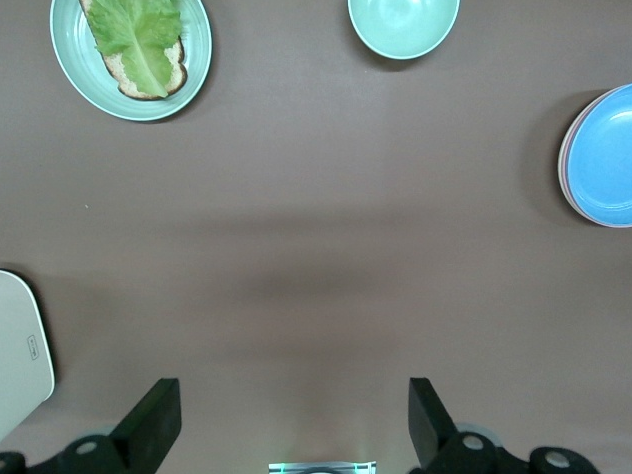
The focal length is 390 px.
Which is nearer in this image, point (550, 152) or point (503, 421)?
point (550, 152)

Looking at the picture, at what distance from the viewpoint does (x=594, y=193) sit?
1.856 feet

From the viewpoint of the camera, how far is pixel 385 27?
50.3cm

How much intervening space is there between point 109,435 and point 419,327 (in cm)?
56.9

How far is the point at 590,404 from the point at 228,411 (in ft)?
2.09

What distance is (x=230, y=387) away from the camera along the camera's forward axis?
0.65 metres

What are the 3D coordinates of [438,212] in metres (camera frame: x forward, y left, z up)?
(0.580, -0.184, 0.037)

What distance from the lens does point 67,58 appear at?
1.661 ft

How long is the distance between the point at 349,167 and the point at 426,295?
0.24 m

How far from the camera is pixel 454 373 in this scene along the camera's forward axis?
65.1 cm

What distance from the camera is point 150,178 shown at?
562mm

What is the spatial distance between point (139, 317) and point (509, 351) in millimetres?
611

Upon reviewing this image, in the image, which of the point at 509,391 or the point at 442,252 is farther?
the point at 509,391

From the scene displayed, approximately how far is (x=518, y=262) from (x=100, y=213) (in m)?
0.64

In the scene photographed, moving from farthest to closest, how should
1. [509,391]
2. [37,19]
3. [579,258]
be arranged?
[509,391] → [579,258] → [37,19]

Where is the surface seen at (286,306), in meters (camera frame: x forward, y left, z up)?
(0.615, 0.047, -0.110)

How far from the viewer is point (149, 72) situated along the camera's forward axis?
48.4 cm

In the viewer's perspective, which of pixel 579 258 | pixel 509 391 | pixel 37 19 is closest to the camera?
pixel 37 19

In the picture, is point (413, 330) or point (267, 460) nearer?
point (413, 330)

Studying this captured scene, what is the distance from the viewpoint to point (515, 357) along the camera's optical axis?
0.65 m

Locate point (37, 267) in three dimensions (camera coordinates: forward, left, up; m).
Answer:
(0.593, 0.427, -0.047)

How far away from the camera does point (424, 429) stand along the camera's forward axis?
4.89 inches

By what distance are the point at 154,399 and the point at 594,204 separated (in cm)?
64.9
